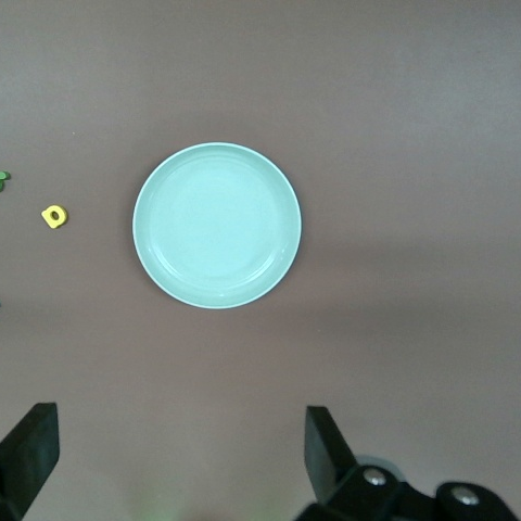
<question>What is the projected distance from the fingertips to the green plate located at (218, 225) along the approach direction? Reply in plain English.</question>
<answer>36.2 cm along the approach axis.</answer>
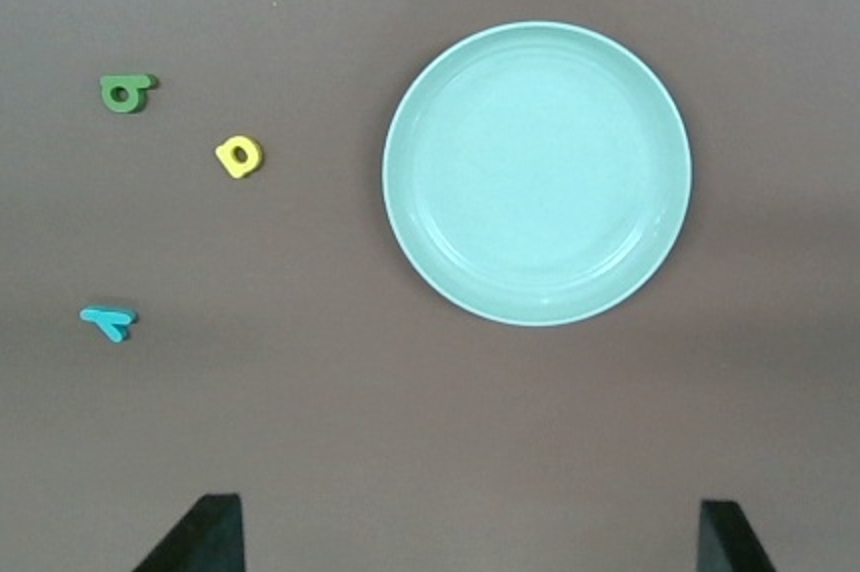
<question>What is the projected distance from the fingertips to the pale green plate located at (539, 171) along the approach direction? Reply in plain English.</question>
<answer>36.4 cm along the approach axis.</answer>
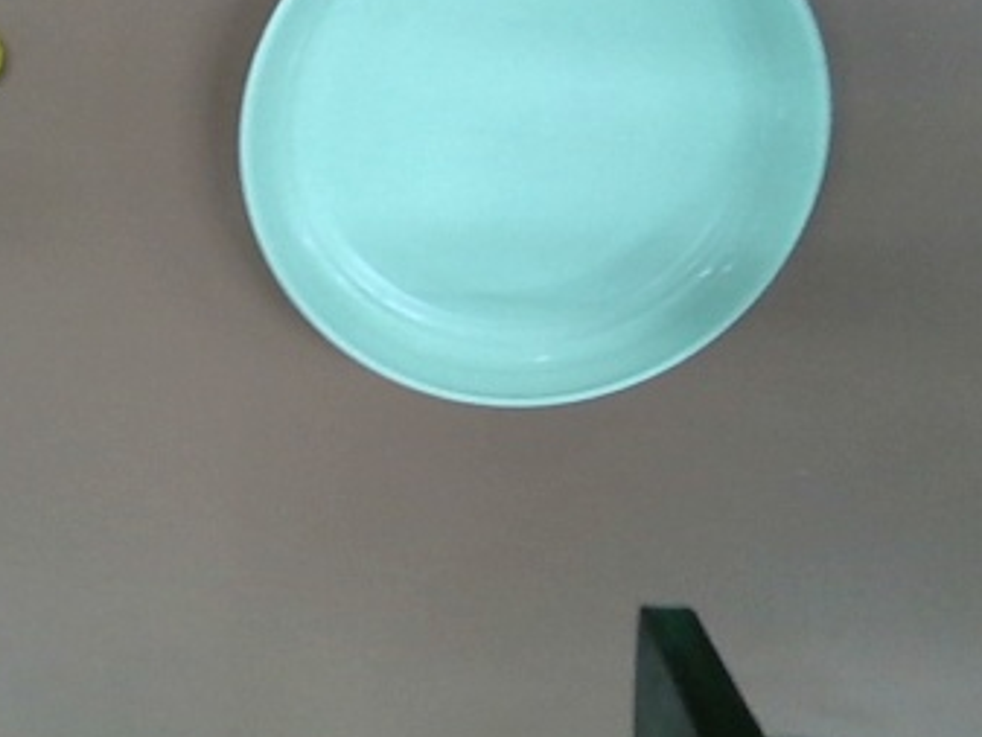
<question>What is the projected distance from the fingertips to the green plate located at (534, 120) along the approach direction? Reply in plain English.</question>
<answer>24.2 cm along the approach axis.</answer>
